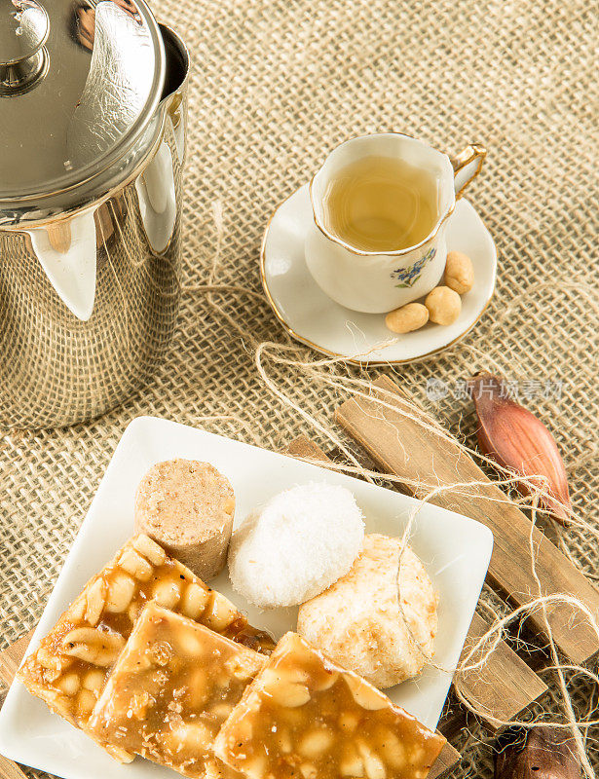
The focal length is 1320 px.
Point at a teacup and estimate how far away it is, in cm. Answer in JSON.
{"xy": [396, 265], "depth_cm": 53.5}
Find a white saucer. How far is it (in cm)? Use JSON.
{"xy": [352, 324], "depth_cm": 57.1}
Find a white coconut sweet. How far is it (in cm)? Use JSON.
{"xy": [296, 545], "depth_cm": 48.0}
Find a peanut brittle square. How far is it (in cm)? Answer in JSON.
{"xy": [113, 624], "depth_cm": 46.8}
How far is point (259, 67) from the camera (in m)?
0.635
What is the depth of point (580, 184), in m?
0.621
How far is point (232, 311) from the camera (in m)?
0.594
